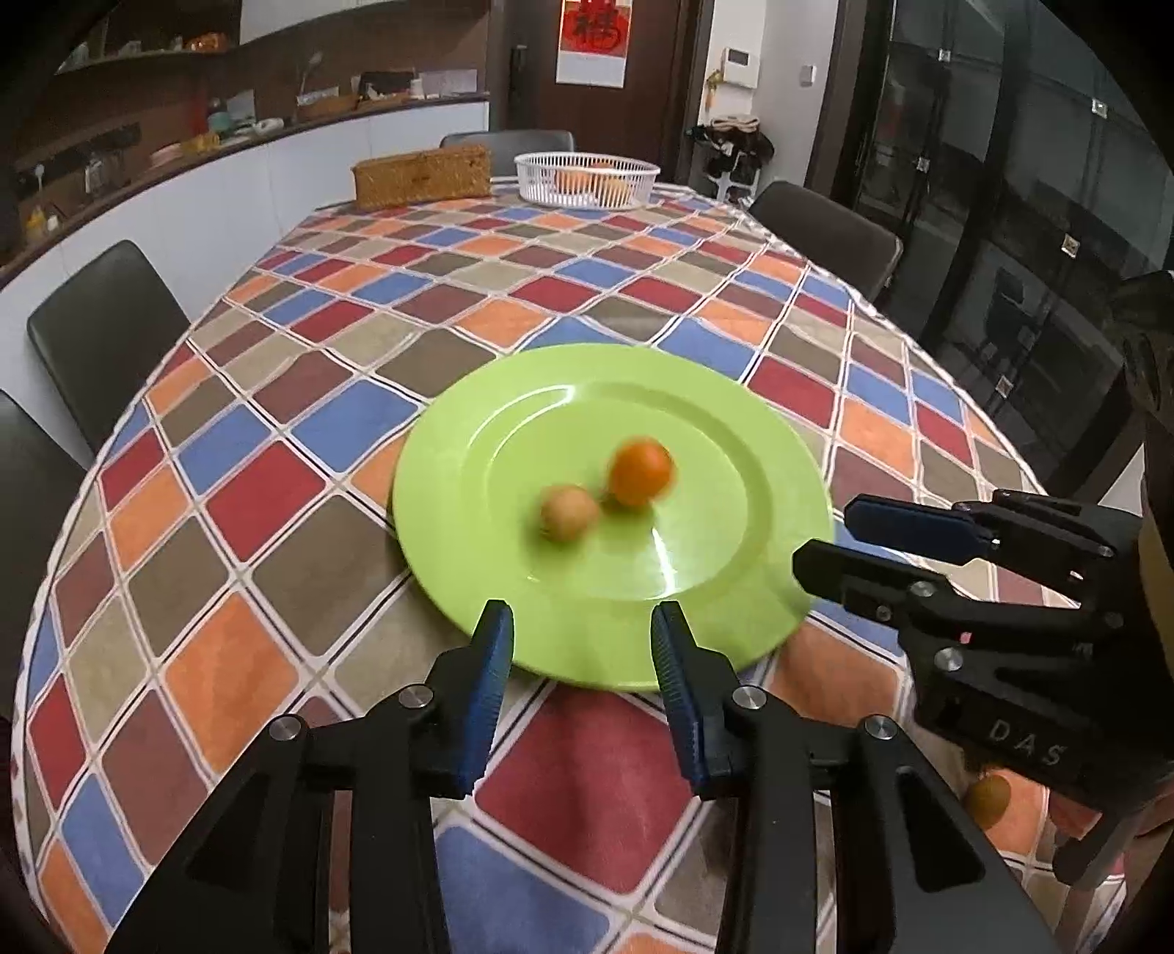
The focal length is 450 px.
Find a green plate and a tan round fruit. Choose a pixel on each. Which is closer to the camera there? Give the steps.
Green plate: pixel (540, 419), depth ≈ 25.7 cm
Tan round fruit: pixel (569, 511), depth ≈ 19.0 cm
Compare the depths: 19.0 < 25.7
Answer: tan round fruit
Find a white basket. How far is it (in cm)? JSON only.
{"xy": [564, 180], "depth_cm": 62.0}
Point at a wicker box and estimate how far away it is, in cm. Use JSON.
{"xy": [434, 173], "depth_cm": 62.4}
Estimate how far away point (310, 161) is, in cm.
114.5
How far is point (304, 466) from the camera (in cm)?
23.0
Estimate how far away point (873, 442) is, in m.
0.287
